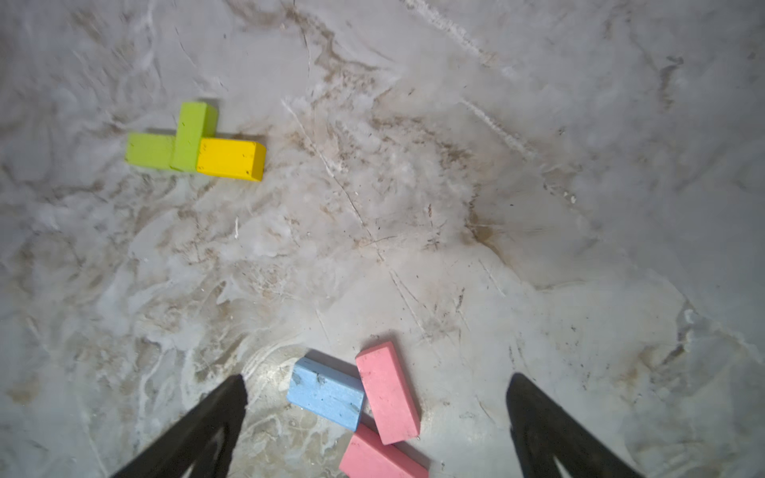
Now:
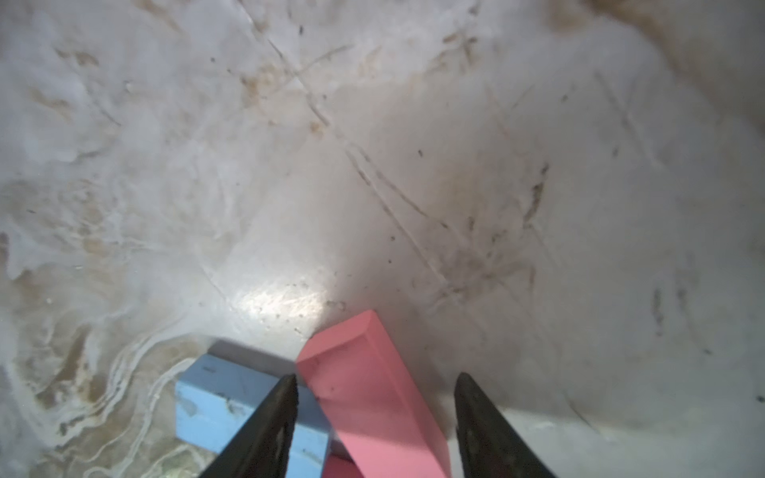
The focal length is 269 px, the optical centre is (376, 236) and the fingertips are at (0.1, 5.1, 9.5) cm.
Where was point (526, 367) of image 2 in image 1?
[458, 379]
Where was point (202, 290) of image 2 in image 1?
[312, 322]
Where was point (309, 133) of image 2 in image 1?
[376, 262]
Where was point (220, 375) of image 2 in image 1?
[313, 365]
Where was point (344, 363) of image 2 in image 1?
[376, 365]
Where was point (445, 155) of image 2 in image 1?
[426, 279]
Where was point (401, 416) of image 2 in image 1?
[399, 391]
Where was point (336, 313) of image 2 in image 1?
[374, 341]
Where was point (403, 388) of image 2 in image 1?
[402, 382]
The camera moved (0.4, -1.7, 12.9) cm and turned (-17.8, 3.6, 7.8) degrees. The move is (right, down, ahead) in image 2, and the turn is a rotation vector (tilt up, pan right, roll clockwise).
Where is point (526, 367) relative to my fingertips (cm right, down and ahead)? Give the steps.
In image 1: (458, 379)
Lens distortion: small, but non-square pixels can throw off triangulation
Depth by eye ≈ 9.1 cm
Right of the camera ≈ 5.1 cm
Down from the camera ≈ 4.1 cm
From the fingertips = (right, down, depth) - fingertips = (5.1, 4.1, 9.1) - (0.1, 5.1, 9.5) = (5.0, -1.0, -0.4) cm
Between the fingers? no
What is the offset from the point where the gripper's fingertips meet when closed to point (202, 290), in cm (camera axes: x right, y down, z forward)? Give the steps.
In image 1: (312, 322)
Lens distortion: small
Without the rotation = (312, 322) rotated by (17.8, -3.6, -7.8) degrees = (304, 245)
Shift in x = 304 - 202 = 102 px
Pixels from centre = 304 - 376 = -72 px
Depth = (focal length · move right - pixels from centre · move ahead) / shift = (269 · 0.4 - (-72) · 12.9) / 102 = (107.6 - (-928.8)) / 102 = 1036.4 / 102 = 10.2 cm
Right of the camera = (x - centre x) · depth / focal length = (202 - 376) · 10.2 / 269 = -6.6 cm
Down from the camera = (y - centre y) · depth / focal length = (290 - 236) · 10.2 / 269 = 2.0 cm
From the fingertips = (right, down, depth) - fingertips = (-6.6, 2.0, 10.2) - (0.1, 5.1, 9.5) = (-6.7, -3.1, 0.7) cm
Between the fingers? no
